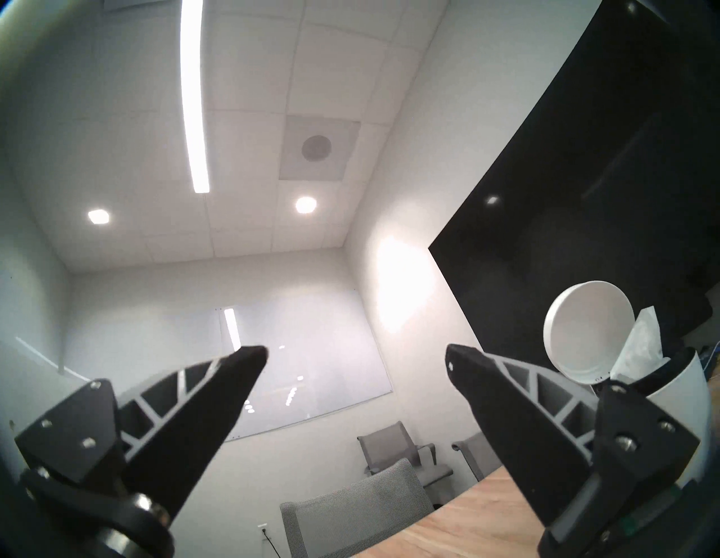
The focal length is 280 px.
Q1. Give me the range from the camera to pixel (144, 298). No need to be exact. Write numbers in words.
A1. two hundred forty-two centimetres

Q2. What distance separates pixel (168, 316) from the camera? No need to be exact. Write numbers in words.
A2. two hundred forty-one centimetres

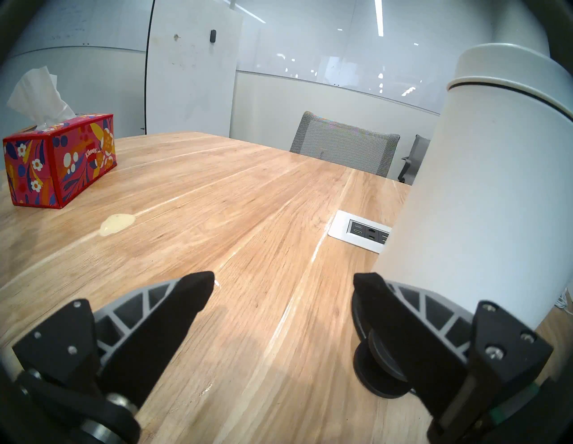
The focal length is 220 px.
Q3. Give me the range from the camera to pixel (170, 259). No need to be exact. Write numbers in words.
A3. twenty-five centimetres

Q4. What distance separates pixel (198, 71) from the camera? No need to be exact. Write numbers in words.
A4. one hundred ninety-eight centimetres

